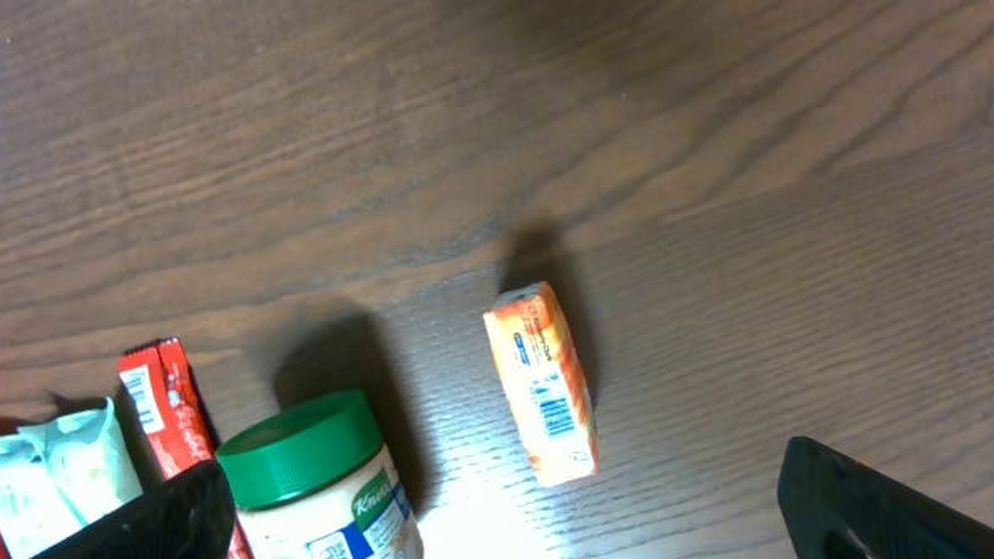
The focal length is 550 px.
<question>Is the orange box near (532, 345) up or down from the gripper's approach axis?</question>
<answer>down</answer>
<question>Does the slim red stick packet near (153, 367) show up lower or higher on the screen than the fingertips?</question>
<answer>higher</answer>
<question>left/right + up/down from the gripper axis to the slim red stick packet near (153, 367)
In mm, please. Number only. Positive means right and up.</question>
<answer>-170, -71</answer>
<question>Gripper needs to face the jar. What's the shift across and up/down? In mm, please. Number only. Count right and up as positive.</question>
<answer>-65, -90</answer>
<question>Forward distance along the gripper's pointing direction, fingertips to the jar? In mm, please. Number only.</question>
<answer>84</answer>
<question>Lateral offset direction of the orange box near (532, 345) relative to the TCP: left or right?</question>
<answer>right</answer>
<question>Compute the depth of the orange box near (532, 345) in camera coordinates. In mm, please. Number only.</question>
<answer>206</answer>
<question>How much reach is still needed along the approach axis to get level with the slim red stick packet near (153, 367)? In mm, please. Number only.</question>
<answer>157</answer>
